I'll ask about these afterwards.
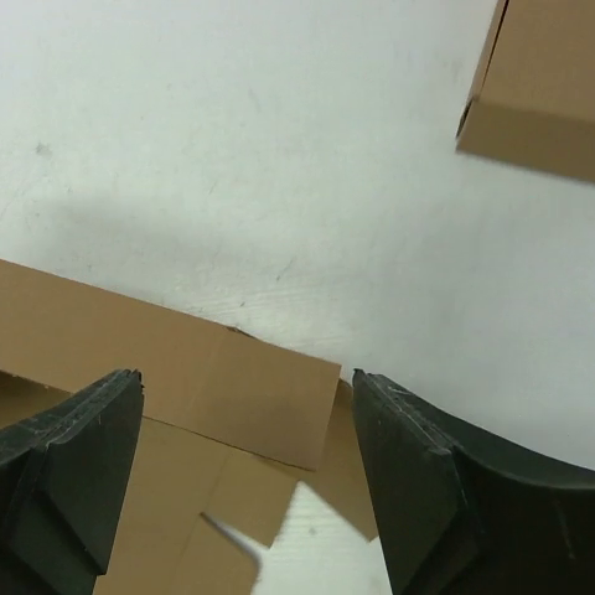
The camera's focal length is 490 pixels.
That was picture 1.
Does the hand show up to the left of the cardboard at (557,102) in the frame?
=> yes
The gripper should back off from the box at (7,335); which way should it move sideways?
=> right
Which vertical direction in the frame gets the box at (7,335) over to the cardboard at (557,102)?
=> up
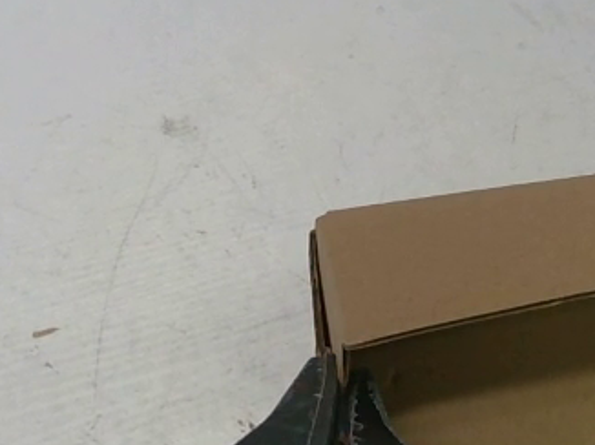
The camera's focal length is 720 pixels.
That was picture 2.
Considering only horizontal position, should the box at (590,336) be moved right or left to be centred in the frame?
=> left
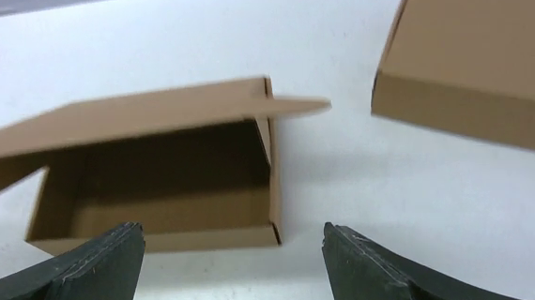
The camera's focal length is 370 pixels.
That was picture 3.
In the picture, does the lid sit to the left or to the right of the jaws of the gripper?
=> left
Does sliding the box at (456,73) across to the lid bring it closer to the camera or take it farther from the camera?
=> closer
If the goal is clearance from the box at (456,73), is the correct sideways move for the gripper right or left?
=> left
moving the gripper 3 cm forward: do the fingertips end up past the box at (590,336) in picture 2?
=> yes
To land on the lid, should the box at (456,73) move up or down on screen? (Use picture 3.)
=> down
